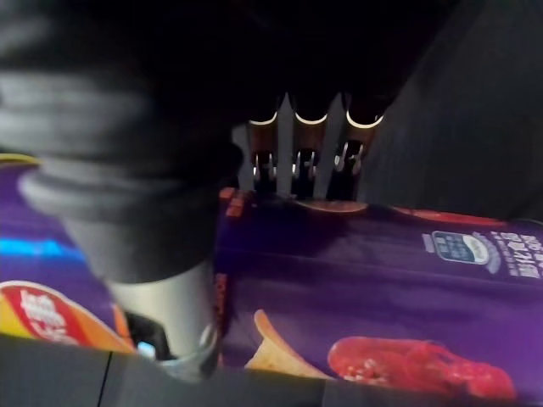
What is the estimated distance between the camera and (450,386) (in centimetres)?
8.1

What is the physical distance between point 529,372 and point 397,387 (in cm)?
4.1

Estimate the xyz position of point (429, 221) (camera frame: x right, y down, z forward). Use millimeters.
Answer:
(64, 3, 100)

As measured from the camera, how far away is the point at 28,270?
8.4 centimetres

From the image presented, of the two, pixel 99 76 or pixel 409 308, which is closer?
pixel 99 76

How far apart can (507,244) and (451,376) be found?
0.052 metres

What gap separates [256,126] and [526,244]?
0.381 ft

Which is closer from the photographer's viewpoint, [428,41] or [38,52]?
[38,52]

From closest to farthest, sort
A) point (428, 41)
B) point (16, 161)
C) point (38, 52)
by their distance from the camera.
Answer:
point (38, 52), point (428, 41), point (16, 161)

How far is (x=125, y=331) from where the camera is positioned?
88 millimetres

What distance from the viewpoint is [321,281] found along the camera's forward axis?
0.274ft

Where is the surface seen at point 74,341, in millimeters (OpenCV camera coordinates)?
(-69, 46, 92)

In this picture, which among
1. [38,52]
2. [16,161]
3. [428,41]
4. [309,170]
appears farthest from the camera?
[309,170]

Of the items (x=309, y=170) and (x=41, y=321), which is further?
(x=309, y=170)

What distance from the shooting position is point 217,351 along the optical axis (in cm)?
8.3

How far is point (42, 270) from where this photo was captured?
8.3 cm

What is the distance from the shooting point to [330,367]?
0.277 feet

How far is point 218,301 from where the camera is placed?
8.5 centimetres

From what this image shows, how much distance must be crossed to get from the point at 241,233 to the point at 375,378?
6.6cm

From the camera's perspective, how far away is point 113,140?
42mm

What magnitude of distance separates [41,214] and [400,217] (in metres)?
0.130

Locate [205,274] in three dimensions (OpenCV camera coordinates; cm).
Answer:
(-1.5, 1.6, 6.7)
